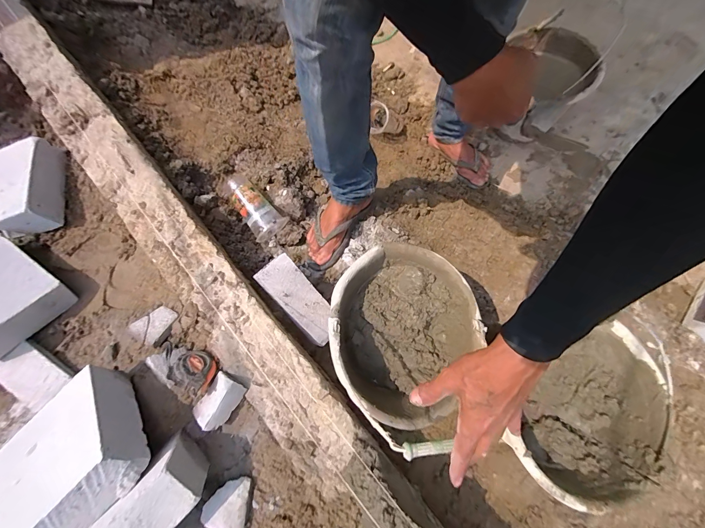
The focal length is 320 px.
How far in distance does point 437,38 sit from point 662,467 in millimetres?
646

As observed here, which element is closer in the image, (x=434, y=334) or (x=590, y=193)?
(x=434, y=334)

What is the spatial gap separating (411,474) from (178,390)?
1.466 feet

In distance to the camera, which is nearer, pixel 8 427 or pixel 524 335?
pixel 524 335

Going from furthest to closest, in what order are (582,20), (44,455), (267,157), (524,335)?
(582,20) > (267,157) > (44,455) > (524,335)

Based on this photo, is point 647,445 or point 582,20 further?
point 582,20

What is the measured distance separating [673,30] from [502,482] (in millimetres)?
1405

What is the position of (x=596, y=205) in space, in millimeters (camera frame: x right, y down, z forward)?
(201, -48, 263)

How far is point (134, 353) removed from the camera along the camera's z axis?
0.585 metres

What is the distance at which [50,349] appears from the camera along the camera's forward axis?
0.595 meters

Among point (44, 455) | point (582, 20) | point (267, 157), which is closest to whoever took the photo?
point (44, 455)

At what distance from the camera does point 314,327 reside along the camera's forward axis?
2.086 feet

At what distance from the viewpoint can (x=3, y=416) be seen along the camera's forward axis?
0.563 metres

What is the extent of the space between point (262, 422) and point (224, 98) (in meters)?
0.862

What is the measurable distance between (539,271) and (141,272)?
2.972 ft

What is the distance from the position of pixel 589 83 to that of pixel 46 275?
4.145 feet

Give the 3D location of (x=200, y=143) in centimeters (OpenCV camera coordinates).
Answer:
(-39.7, -31.5, 83.7)

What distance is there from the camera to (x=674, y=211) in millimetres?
229

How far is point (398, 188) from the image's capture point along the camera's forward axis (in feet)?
2.845

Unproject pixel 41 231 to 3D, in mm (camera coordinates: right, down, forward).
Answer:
(-631, -65, 648)

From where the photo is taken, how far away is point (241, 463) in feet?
1.751

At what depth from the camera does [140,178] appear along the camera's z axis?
2.208 ft

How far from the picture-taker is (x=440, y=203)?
32.71 inches
